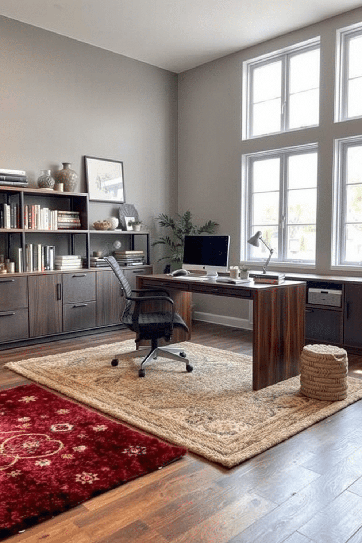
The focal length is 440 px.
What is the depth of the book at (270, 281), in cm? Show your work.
Endpoints: (253, 280), (283, 282)
Physical size ≈ 24.0 cm
Apparent size = √((283 - 253)² + (282 - 280)²) = 30 px
Depth = focal length × physical size / apparent size = 440 × 24.0 / 30 = 352.0 cm
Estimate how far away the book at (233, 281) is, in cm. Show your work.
Endpoints: (216, 279), (251, 281)
Physical size ≈ 28.2 cm
Apparent size = √((251 - 216)² + (281 - 279)²) = 35 px
Depth = focal length × physical size / apparent size = 440 × 28.2 / 35 = 354.5 cm
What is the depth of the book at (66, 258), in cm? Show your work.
Endpoints: (55, 257), (81, 257)
Physical size ≈ 28.8 cm
Apparent size = 81 - 55 = 26 px
Depth = focal length × physical size / apparent size = 440 × 28.8 / 26 = 487.4 cm
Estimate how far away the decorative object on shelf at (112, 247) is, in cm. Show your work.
Endpoints: (102, 250), (121, 246)
Physical size ≈ 25.3 cm
Apparent size = √((121 - 102)² + (250 - 246)²) = 19 px
Depth = focal length × physical size / apparent size = 440 × 25.3 / 19 = 585.9 cm
